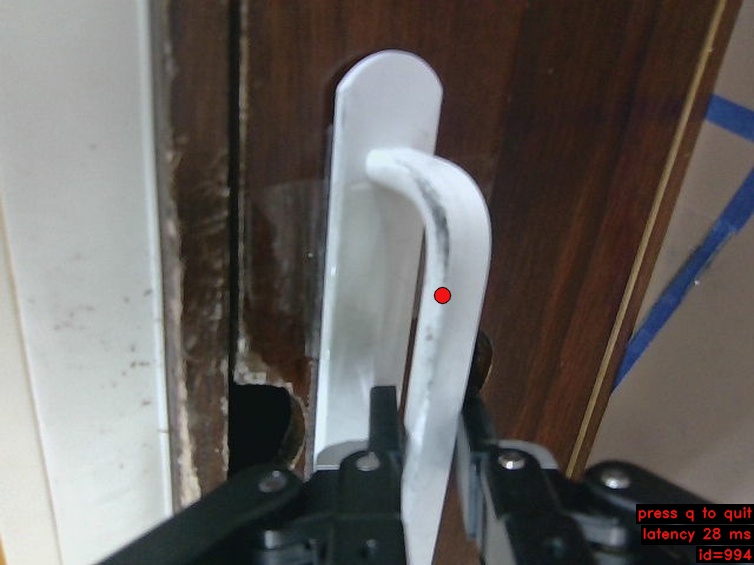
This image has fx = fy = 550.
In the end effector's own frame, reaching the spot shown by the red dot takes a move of 1 millimeter to the right, 43 millimeters up and 35 millimeters back.
